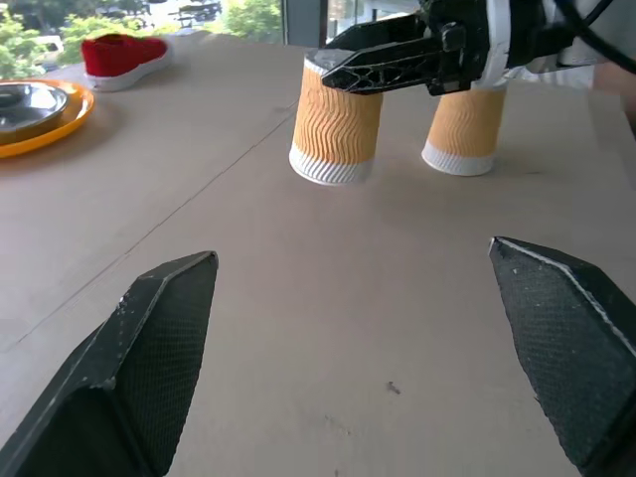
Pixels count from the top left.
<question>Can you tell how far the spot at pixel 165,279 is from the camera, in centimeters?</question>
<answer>7.5 centimeters</answer>
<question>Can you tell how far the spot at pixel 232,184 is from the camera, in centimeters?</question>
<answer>38.8 centimeters</answer>
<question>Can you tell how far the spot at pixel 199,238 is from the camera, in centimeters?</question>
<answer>32.2 centimeters</answer>
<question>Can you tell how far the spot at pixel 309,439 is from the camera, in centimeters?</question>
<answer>20.0 centimeters</answer>
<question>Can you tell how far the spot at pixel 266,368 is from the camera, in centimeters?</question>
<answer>23.2 centimeters</answer>
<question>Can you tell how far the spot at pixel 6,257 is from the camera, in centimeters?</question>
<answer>29.6 centimeters</answer>
